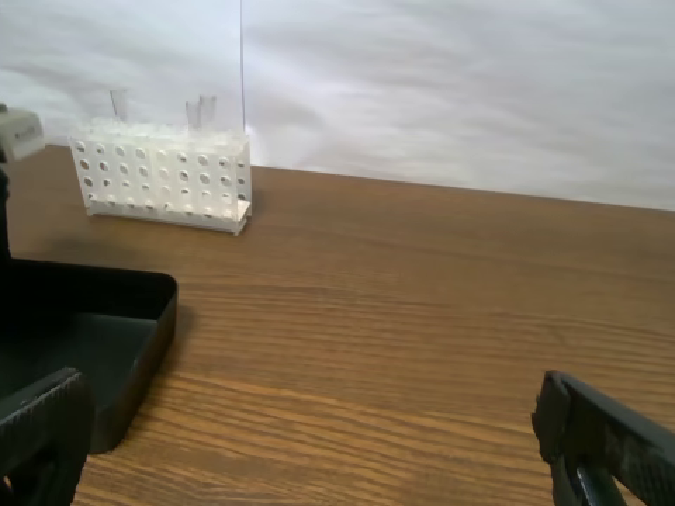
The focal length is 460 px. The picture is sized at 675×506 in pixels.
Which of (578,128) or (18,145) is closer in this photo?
(18,145)

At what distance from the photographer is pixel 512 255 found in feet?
1.635

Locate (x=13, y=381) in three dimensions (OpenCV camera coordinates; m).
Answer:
(-0.222, 0.088, 0.301)

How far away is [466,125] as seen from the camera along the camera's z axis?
0.595 metres

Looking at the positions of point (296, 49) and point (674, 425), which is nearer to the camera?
point (674, 425)

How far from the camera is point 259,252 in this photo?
1.530 feet

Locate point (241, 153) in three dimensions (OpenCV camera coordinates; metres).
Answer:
(-0.097, -0.100, 0.460)

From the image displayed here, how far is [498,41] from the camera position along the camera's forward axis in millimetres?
540

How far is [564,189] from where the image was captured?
62.4 cm

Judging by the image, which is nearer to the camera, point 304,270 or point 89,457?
point 89,457

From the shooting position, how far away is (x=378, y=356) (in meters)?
0.355

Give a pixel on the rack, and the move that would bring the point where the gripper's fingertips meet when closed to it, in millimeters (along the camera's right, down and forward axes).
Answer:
(165, 172), offset (-172, -115, 365)

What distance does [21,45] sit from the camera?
0.602m

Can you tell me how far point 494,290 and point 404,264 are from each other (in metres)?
0.088

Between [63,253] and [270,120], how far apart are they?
1.021 feet

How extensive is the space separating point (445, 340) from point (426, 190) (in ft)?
0.962

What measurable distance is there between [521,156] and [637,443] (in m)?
0.587

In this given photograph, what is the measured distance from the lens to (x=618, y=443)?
0.076 m
